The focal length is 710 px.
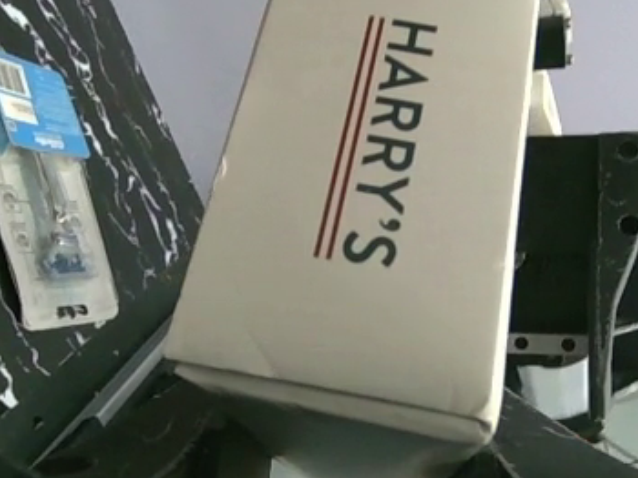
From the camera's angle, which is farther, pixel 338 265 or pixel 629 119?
pixel 629 119

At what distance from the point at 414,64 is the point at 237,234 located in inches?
1.11

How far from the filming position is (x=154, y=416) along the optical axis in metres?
0.093

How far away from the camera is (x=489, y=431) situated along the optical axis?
6.7 centimetres

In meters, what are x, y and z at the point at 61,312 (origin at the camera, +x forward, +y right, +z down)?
(0.482, -0.171, 0.049)

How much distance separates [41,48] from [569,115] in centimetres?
51.3

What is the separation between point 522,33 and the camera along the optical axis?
0.275 feet

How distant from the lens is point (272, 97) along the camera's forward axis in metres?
0.080

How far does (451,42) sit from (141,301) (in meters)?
0.539

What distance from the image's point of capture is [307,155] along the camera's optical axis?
0.077m

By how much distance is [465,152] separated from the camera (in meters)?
0.076

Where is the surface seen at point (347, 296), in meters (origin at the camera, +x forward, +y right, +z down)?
(0.071, 0.003, 0.006)

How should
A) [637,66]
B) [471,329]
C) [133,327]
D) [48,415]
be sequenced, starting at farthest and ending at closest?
[637,66] → [133,327] → [48,415] → [471,329]

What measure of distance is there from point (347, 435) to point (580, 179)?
0.240 metres

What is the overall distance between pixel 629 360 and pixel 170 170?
0.534 m

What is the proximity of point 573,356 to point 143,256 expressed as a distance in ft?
1.353

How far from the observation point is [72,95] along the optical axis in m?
0.594

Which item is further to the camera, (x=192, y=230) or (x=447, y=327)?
(x=192, y=230)

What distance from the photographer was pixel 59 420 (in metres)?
0.466

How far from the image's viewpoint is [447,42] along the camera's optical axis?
0.082 m

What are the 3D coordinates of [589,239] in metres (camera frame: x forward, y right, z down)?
(0.284, 0.111, 0.000)

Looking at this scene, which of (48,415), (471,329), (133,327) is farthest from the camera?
(133,327)
